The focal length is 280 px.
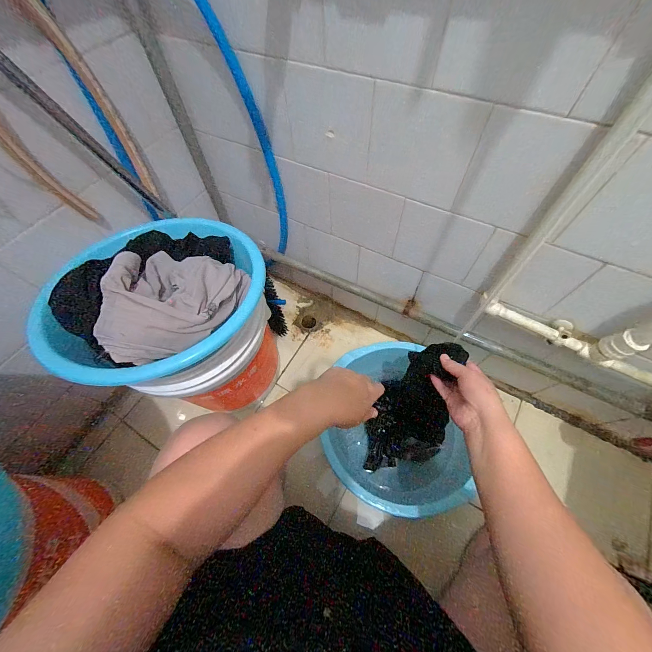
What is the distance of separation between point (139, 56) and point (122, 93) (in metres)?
0.074

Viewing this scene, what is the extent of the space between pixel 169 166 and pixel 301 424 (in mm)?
684

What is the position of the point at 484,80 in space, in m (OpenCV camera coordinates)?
(0.177, -0.274, 0.314)

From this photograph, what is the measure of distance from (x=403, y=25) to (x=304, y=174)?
10.92 inches

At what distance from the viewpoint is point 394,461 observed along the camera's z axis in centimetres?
67.0

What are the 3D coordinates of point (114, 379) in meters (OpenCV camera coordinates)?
(-0.268, 0.068, 0.356)

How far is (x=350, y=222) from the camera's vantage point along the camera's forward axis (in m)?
0.595

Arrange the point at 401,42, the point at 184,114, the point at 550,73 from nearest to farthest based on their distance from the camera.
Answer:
the point at 550,73
the point at 401,42
the point at 184,114

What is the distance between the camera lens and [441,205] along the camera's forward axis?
0.454 m

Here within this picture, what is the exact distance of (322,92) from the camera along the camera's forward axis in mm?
414

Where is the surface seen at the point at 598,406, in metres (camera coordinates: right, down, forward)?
(0.668, 0.198, 0.690)

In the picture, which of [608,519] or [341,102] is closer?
[341,102]

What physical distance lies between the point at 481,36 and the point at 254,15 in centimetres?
29.3

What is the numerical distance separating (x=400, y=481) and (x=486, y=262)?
1.665 ft

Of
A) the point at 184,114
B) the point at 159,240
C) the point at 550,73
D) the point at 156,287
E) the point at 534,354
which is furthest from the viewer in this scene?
the point at 534,354

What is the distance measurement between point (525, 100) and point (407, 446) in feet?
2.135

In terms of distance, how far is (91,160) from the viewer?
52.4cm

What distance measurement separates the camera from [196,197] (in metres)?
0.739

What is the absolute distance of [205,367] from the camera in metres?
0.457

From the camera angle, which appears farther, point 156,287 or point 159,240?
point 159,240

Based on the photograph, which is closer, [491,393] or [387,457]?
[491,393]

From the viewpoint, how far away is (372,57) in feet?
1.148

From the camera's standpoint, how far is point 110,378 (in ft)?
1.165
